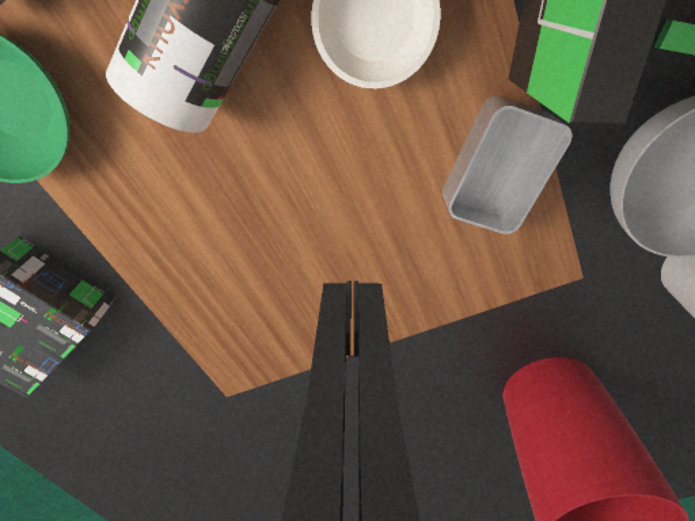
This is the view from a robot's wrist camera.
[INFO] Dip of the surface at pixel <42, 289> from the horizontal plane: 90°
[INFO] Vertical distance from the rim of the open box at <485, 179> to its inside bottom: 2.2 centimetres
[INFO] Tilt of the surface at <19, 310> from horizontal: 0°
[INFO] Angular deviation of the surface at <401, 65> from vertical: 28°
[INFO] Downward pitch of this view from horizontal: 58°
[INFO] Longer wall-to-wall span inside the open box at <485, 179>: 6.4 centimetres
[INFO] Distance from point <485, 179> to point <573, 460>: 17.9 centimetres
